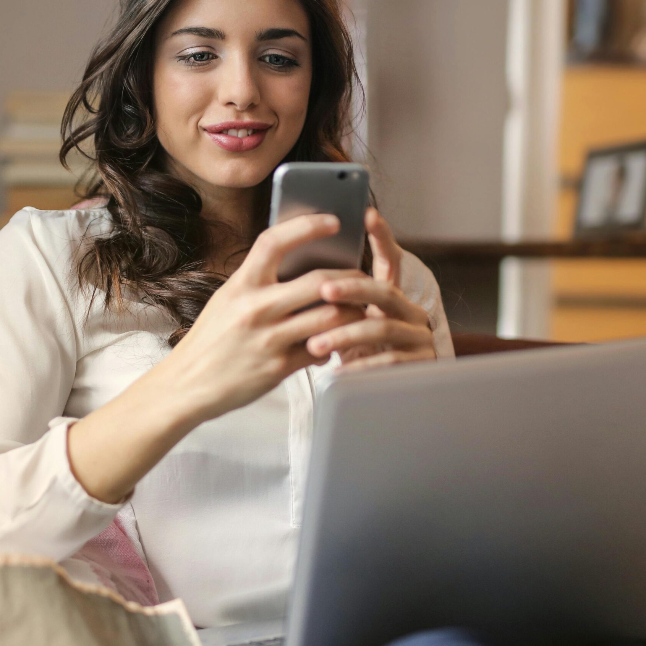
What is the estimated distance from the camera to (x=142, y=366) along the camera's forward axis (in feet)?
3.40

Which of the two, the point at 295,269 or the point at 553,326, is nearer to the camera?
the point at 295,269

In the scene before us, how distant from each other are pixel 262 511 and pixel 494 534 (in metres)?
0.40

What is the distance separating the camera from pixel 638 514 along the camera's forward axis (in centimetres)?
69

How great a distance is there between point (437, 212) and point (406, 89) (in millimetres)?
357

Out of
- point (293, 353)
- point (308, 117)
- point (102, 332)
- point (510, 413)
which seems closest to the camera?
point (510, 413)

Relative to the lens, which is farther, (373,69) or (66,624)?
(373,69)

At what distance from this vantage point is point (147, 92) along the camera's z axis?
1.18 m

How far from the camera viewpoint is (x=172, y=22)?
1129mm

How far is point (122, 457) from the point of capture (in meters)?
0.75

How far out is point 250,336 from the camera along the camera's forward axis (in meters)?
0.70

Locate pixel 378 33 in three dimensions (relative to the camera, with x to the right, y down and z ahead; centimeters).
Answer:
(15, -80, 301)

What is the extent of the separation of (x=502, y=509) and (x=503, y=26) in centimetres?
268

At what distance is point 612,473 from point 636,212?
223 cm

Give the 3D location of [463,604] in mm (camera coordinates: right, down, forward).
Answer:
(89, 178, 677)

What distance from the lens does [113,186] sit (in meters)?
1.18

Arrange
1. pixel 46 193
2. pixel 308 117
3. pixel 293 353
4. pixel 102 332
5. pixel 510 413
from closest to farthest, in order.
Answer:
pixel 510 413 → pixel 293 353 → pixel 102 332 → pixel 308 117 → pixel 46 193

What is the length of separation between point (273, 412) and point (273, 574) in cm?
15

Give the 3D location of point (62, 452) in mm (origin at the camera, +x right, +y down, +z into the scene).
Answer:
(-189, 94, 775)

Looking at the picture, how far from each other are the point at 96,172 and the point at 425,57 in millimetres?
1939

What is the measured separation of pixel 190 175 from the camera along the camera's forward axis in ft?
3.93

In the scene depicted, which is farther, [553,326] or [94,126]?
[553,326]

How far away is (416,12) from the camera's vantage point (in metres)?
3.03
